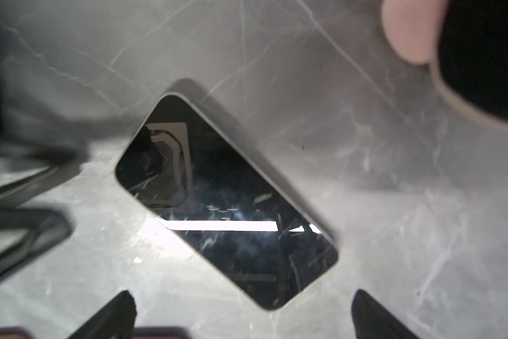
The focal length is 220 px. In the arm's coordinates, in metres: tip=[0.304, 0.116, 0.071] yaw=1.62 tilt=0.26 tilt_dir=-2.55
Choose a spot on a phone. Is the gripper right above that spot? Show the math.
Phone: pixel (183, 171)
Where the gripper would land: (249, 231)
Gap right in the picture ≈ -0.044 m
Gap up in the picture ≈ 0.038 m
Picture right, in the arm's axes = (cos(yaw), sin(yaw)) = (cos(1.62), sin(1.62)) = (-0.049, 0.999)
Picture up, in the arm's axes = (-sin(yaw), cos(yaw)) = (-0.999, -0.049)
Move = gap right × picture right + gap up × picture up = -0.044 × (-0.049, 0.999) + 0.038 × (-0.999, -0.049) = (-0.036, -0.046) m
Goal = tip + move = (0.304, 0.116) + (-0.036, -0.046) = (0.268, 0.070) m
Distance to move = √((-0.036)² + (-0.046)²) = 0.058 m
Lined up (within 0.02 m)? 0.058 ≥ 0.02, so no
